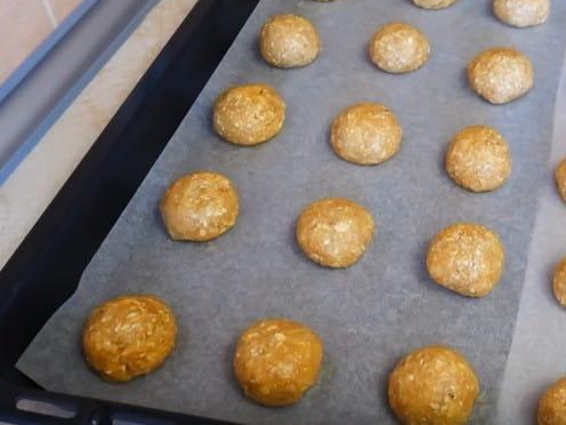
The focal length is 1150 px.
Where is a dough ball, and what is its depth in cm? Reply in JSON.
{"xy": [129, 337], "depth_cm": 49.8}
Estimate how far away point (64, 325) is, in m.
0.508
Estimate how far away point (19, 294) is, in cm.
48.5
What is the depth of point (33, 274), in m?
0.489
